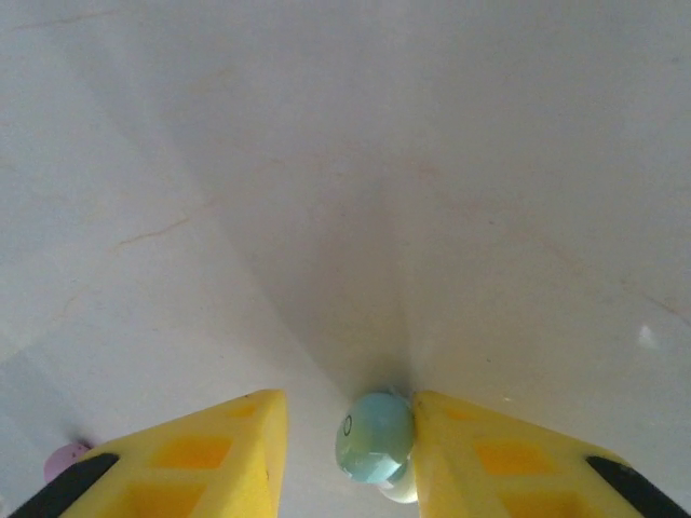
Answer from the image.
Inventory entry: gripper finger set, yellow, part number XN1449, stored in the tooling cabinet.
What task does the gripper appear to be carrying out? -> The gripper appears to be positioning itself to pick up a small, rounded object from a pale surface.
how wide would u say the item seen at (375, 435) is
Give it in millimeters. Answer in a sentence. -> I'd estimate 16 mm.
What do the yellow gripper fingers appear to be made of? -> The yellow gripper fingers appear to be made of plastic or a similar moulded material.
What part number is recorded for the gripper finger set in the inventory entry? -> Part number XN1449
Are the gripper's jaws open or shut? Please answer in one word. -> Open
